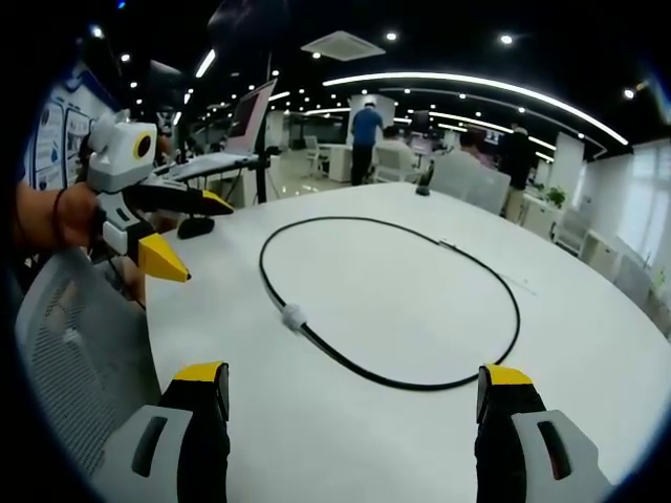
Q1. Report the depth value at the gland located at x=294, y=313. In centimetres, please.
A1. 25.6

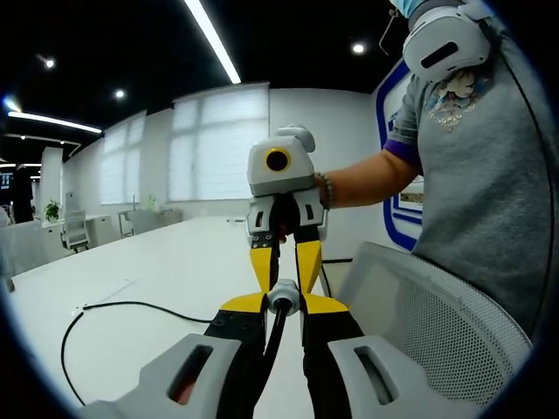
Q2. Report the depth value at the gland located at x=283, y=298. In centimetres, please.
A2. 10.9

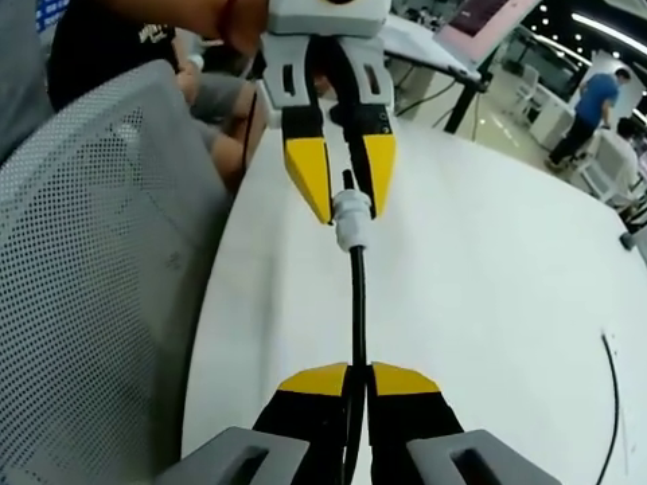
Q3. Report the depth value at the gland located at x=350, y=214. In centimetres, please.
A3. 15.1

